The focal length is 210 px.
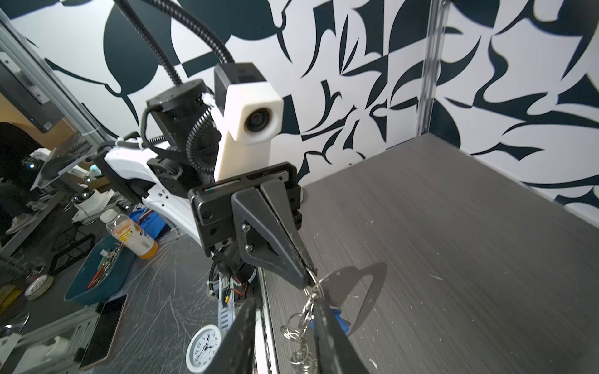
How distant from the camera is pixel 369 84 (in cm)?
70.0

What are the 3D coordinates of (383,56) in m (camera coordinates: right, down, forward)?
(0.310, -0.392, 0.660)

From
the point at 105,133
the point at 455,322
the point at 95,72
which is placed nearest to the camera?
the point at 455,322

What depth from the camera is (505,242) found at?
459mm

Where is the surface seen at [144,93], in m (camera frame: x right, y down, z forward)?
(-0.381, -0.242, 0.566)

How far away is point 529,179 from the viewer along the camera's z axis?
1.793 feet

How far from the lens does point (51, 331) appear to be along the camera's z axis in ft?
2.035

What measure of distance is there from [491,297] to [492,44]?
0.565 metres

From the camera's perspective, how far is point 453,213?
1.768 feet

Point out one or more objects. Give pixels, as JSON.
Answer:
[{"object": "blue key", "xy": [338, 318]}]

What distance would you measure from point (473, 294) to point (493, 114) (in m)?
0.468

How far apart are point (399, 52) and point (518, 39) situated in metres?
0.264

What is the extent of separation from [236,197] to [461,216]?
60.9cm

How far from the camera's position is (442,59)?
0.664m

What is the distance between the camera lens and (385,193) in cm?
64.7

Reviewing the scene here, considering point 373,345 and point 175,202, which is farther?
point 175,202

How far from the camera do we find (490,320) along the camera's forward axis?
0.378m

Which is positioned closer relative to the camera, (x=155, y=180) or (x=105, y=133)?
(x=155, y=180)
